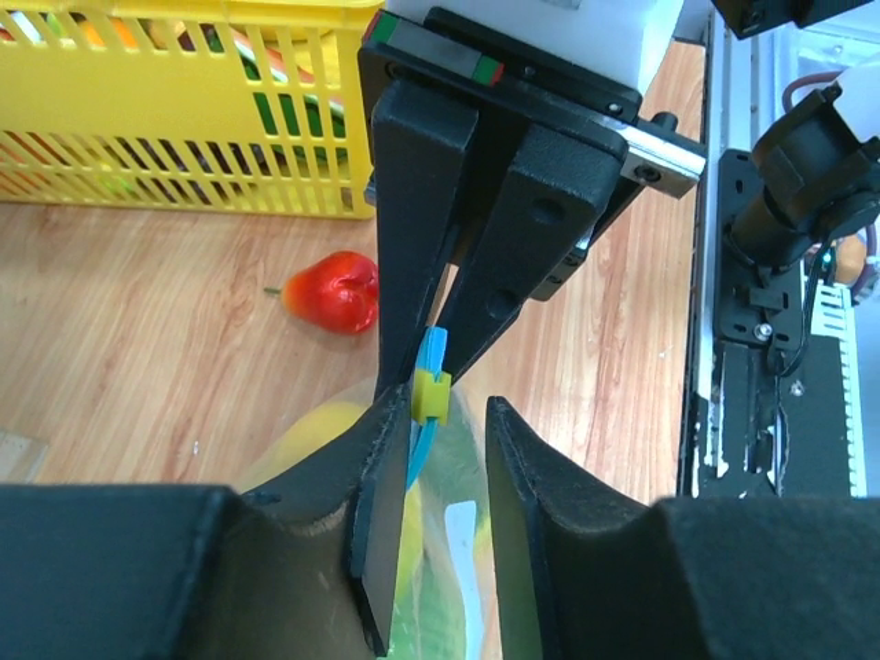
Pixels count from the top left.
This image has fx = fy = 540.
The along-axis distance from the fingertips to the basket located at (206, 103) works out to 23.3 cm.
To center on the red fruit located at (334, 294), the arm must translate left.
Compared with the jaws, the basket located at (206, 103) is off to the left.
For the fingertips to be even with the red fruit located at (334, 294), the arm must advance 18.5 cm.
